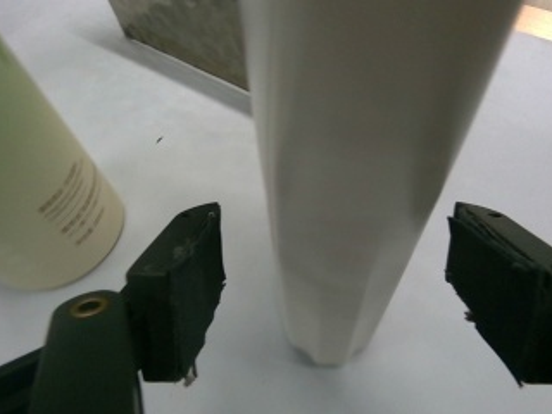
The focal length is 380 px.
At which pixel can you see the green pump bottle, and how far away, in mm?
[7, 156], 154 mm

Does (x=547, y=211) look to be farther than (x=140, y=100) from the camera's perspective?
No

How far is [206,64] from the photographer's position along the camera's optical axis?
304mm

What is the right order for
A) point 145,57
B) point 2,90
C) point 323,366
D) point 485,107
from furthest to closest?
point 145,57, point 485,107, point 323,366, point 2,90

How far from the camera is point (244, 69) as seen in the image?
0.277 metres

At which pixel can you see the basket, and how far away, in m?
(188, 35), 0.289 m

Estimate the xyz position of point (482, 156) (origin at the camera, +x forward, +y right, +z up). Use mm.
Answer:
(246, 141, 35)

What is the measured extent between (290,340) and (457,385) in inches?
3.28

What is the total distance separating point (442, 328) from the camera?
7.42 inches

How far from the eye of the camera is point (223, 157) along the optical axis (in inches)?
10.33

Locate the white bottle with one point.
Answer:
(361, 164)

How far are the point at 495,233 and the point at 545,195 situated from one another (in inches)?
7.56

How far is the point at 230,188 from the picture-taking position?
0.813ft

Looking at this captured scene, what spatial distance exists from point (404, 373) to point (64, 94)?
1.050ft

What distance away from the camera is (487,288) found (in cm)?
7.9

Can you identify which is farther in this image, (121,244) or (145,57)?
(145,57)

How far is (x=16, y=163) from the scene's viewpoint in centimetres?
15.8

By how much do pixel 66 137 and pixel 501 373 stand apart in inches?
9.47

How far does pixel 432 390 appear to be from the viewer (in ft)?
0.569

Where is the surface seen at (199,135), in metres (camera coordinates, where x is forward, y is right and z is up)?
(0.276, -0.055, 0.052)
